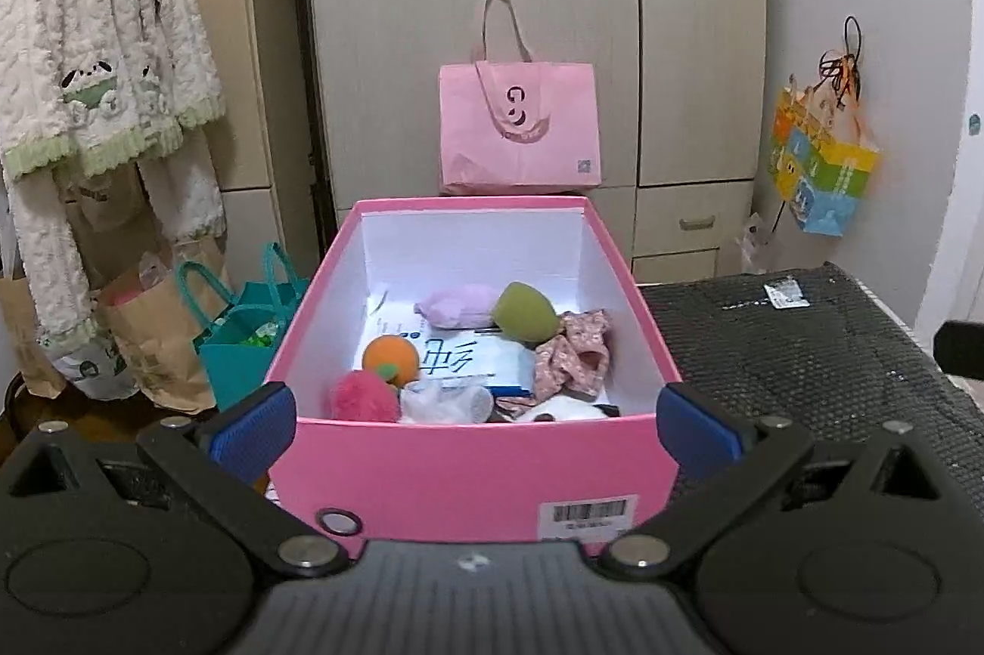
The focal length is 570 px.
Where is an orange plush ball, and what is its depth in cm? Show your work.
Location: (389, 356)
Edges: (367, 344), (418, 371)
Apparent size = sqrt((418 - 367)**2 + (371 - 344)**2) = 58 px
Physical size ~ 4.0 cm
Depth = focal length * physical size / apparent size = 570 * 4.0 / 58 = 39.3 cm
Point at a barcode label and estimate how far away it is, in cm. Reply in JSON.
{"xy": [591, 520], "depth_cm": 26.1}
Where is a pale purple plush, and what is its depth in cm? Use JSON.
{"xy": [464, 305], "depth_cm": 44.6}
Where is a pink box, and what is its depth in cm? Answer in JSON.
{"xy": [490, 483], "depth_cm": 24.7}
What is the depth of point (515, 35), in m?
1.124
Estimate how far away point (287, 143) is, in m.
1.369
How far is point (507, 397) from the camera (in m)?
0.389
